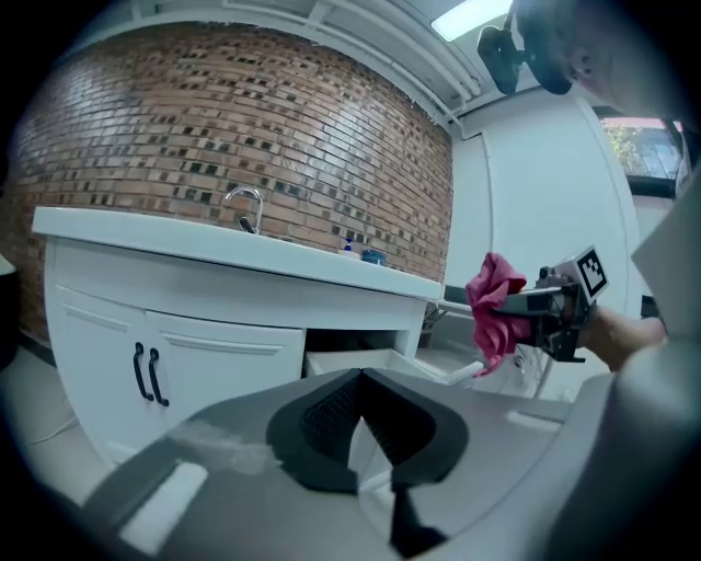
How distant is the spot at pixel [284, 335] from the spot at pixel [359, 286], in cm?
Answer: 16.9cm
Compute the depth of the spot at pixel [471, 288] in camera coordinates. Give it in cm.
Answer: 18.9cm
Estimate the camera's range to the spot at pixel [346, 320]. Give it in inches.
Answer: 13.5in
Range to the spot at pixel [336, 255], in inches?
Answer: 10.9in
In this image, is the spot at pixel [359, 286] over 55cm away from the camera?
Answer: no
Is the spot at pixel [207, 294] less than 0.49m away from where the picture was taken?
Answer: yes
